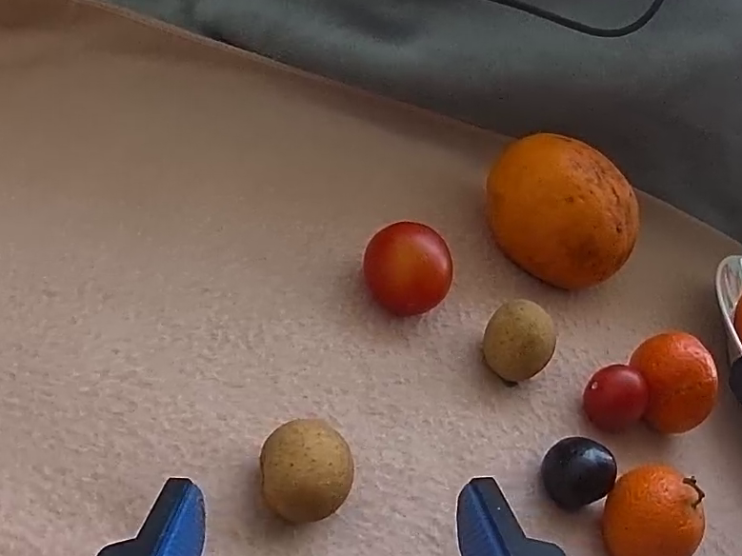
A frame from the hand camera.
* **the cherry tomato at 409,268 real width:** 31 millimeters
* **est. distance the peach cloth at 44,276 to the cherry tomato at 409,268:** 119 millimeters
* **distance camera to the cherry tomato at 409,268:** 195 millimeters
